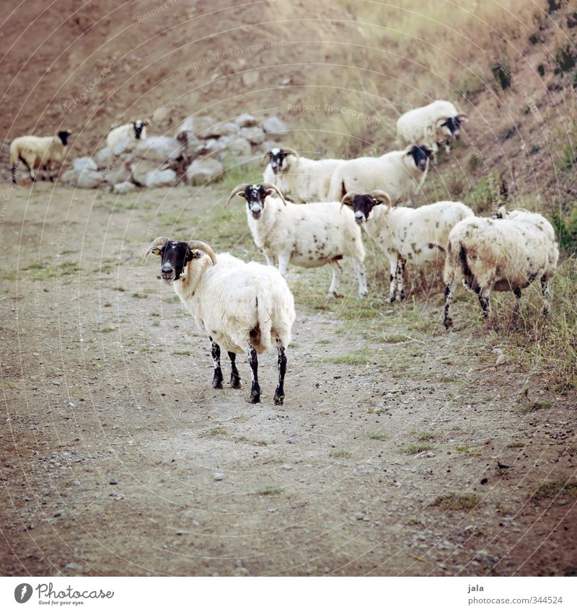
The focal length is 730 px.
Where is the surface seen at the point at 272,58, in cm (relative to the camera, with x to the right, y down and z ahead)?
(-56, -894, 2638)

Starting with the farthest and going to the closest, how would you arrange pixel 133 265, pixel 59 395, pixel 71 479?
pixel 133 265
pixel 59 395
pixel 71 479

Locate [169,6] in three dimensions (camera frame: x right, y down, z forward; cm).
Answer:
(-489, -1238, 3011)

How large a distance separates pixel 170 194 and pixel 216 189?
144 centimetres

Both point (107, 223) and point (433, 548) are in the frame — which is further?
point (107, 223)

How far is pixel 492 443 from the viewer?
715cm

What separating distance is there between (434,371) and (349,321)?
244cm

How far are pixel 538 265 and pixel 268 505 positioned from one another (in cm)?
558

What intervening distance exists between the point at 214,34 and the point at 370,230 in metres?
18.2

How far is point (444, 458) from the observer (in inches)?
273

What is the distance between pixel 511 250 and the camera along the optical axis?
31.3ft

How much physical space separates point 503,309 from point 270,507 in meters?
5.54

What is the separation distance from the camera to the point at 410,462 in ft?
22.7

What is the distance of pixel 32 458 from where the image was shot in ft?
23.3

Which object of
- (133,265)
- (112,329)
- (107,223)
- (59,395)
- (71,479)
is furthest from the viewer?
(107,223)

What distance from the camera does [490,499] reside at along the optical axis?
615 cm

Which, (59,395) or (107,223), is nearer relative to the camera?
(59,395)

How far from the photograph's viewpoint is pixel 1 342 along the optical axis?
10.1 meters

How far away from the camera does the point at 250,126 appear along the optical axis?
915 inches

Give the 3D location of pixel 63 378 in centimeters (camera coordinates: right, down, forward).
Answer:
(-278, 89, 902)

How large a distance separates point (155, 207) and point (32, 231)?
3.29m

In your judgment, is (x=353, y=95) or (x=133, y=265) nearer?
(x=133, y=265)

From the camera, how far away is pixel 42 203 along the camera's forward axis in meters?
21.3
